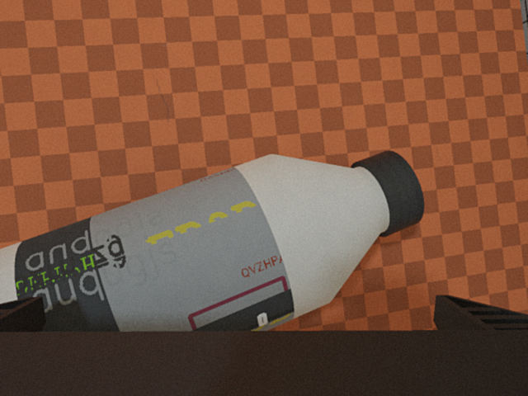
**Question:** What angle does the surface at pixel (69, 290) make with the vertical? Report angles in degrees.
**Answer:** 66

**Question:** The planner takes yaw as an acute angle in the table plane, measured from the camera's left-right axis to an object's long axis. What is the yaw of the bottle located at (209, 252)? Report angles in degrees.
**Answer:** 20

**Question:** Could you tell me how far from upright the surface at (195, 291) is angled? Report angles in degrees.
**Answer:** 85

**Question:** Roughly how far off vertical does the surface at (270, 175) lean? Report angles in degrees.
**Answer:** 41

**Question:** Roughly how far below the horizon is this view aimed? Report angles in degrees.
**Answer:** 78

